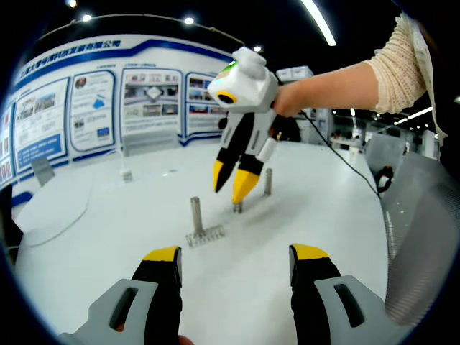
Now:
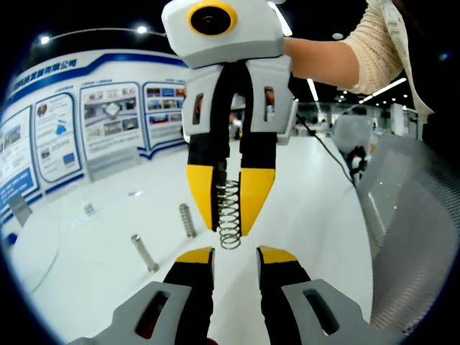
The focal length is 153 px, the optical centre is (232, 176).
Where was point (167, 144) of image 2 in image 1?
[203, 135]
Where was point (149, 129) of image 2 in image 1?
[188, 118]
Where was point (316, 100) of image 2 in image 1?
[353, 115]
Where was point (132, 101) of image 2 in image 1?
[174, 88]
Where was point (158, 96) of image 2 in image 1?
[200, 87]
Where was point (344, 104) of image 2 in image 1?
[380, 123]
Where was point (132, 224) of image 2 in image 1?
[174, 195]
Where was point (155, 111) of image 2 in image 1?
[196, 101]
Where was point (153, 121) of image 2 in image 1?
[193, 110]
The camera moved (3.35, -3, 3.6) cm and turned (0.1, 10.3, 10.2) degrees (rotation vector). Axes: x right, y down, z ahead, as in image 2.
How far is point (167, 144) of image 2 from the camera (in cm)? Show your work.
Match in image 1: (203, 135)
Lens distortion: too large to triangulate
Estimated depth ~ 231.0 cm
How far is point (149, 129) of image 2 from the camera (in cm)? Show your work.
Match in image 1: (188, 118)
Lens distortion: too large to triangulate
Estimated depth ~ 200.1 cm
